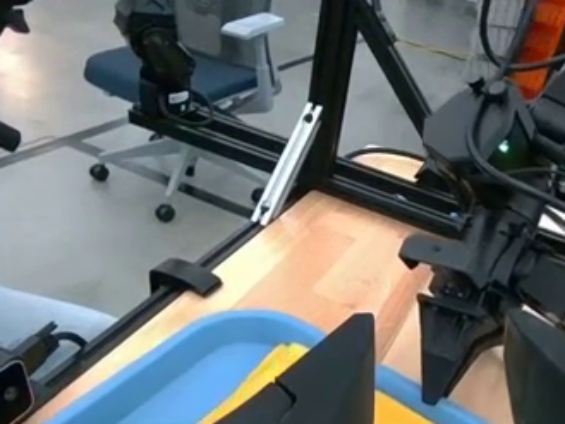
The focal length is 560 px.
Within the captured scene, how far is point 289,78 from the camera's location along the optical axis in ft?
11.351

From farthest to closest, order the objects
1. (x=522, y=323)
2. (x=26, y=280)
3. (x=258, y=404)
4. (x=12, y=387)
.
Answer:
(x=26, y=280), (x=12, y=387), (x=522, y=323), (x=258, y=404)

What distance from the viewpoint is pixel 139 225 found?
7.083 feet

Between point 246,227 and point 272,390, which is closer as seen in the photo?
point 272,390

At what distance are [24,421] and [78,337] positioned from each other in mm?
72

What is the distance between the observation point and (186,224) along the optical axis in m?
2.191

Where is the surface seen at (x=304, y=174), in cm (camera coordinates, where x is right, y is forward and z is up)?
(2.9, 67.6, 4.5)

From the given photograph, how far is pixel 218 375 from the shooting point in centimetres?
42.5

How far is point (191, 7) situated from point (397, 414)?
80.72 inches

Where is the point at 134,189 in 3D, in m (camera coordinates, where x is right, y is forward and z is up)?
(-0.578, 2.379, 0.086)

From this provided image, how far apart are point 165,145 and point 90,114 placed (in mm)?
614

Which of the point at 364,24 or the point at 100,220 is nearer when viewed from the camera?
the point at 364,24

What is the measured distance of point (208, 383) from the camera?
41.8 centimetres

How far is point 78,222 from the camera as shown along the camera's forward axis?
2.152 m

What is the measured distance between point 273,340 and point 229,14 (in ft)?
6.144

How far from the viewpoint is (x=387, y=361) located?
450 mm

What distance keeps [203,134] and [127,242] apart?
1.385 m

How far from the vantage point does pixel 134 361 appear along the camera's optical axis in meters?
0.414

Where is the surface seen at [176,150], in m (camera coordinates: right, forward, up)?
(-0.441, 2.516, 0.262)

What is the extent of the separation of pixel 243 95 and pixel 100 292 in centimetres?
84.2

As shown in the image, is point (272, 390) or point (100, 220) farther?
point (100, 220)

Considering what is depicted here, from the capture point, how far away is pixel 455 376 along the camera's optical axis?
1.319 ft

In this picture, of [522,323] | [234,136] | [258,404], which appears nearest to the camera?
[258,404]
